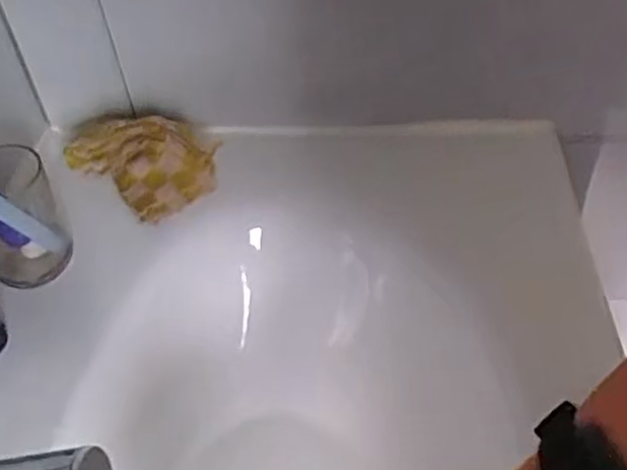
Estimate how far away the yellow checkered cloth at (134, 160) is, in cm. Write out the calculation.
Edge pixels: (64, 160), (215, 160)
Actual span ≈ 13.7 cm
Span in the image = 215 - 64 = 151 px
Focal length ≈ 710 px
Depth = focal length × actual span / span in the image = 710 × 13.7 / 151 = 64.4 cm
